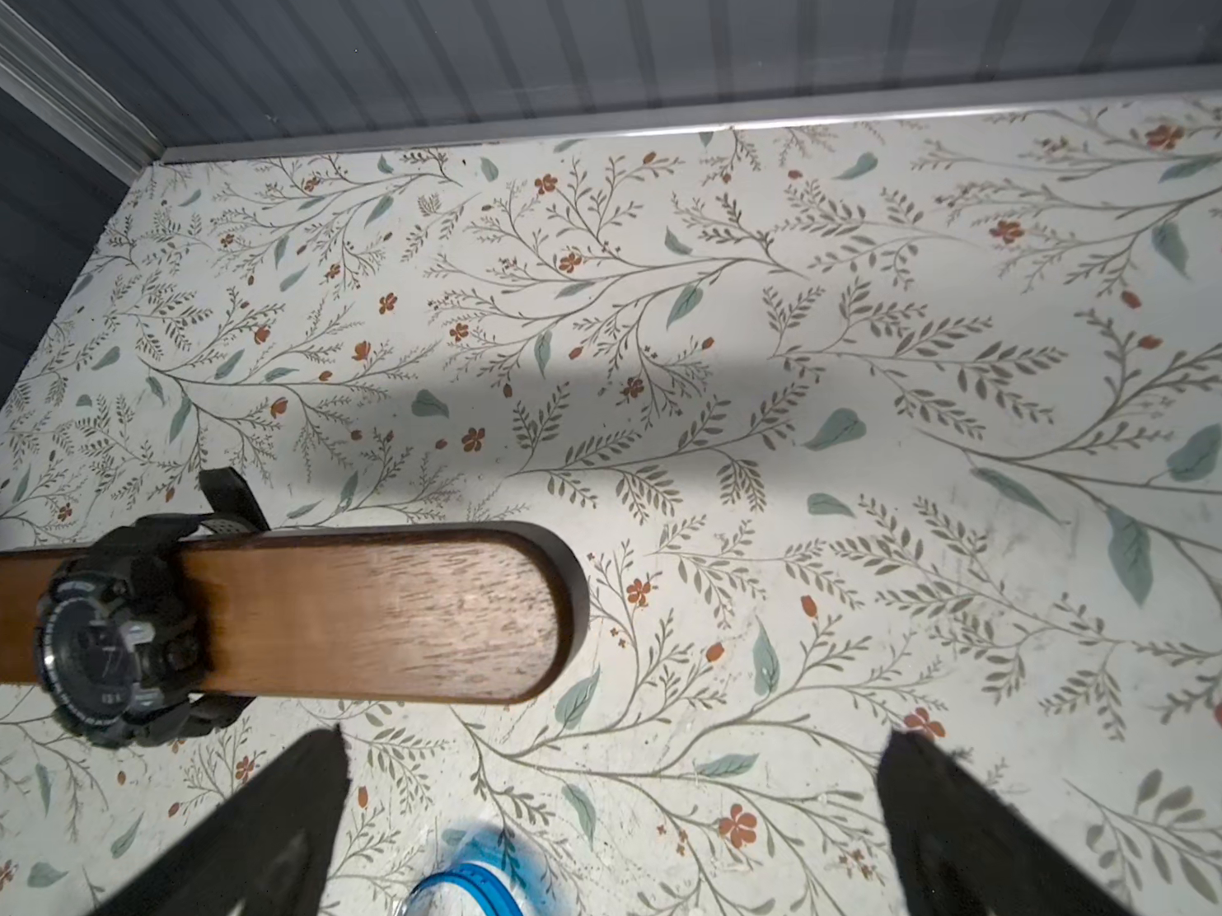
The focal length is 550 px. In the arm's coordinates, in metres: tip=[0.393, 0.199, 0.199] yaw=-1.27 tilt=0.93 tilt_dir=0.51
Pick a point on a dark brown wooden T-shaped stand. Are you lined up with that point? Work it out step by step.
Dark brown wooden T-shaped stand: pixel (383, 613)
Where the gripper would land if lowered vertically: (727, 740)
Gap right in the picture ~ -0.079 m
Gap up in the picture ~ 0.032 m
Picture right, in the arm's axes = (cos(yaw), sin(yaw)) = (cos(-1.27), sin(-1.27)) = (0.296, -0.955)
Picture up, in the arm's axes = (-sin(yaw), cos(yaw)) = (0.955, 0.296)
Move = gap right * picture right + gap up * picture up = -0.079 * (0.296, -0.955) + 0.032 * (0.955, 0.296) = (0.007, 0.085) m
Target = tip + move = (0.393, 0.199) + (0.007, 0.085) = (0.400, 0.284) m
Distance to move = sqrt(0.007**2 + 0.085**2) = 0.085 m
Lined up (within 0.02 m)? 0.085 >= 0.02, so no
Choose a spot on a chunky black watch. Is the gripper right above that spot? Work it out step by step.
Chunky black watch: pixel (108, 648)
Where the gripper would land if lowered vertically: (727, 740)
Gap right in the picture ~ -0.168 m
Gap up in the picture ~ 0.024 m
Picture right, in the arm's axes = (cos(yaw), sin(yaw)) = (cos(-1.27), sin(-1.27)) = (0.296, -0.955)
Picture up, in the arm's axes = (-sin(yaw), cos(yaw)) = (0.955, 0.296)
Move = gap right * picture right + gap up * picture up = -0.168 * (0.296, -0.955) + 0.024 * (0.955, 0.296) = (-0.027, 0.168) m
Target = tip + move = (0.393, 0.199) + (-0.027, 0.168) = (0.366, 0.367) m
Distance to move = sqrt((-0.027)**2 + 0.168**2) = 0.170 m
Lined up (within 0.02 m)? 0.170 >= 0.02, so no
